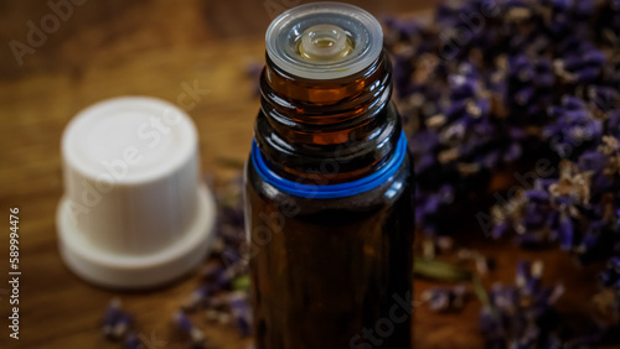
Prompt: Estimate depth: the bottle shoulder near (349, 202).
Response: Roughly 20.6 cm from the viewpoint.

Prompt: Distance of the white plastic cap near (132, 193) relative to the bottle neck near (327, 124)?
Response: Best guess: 5.8 cm.

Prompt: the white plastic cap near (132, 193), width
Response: I'd estimate 2.5 cm.

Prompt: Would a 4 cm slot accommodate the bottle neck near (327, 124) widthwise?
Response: Yep

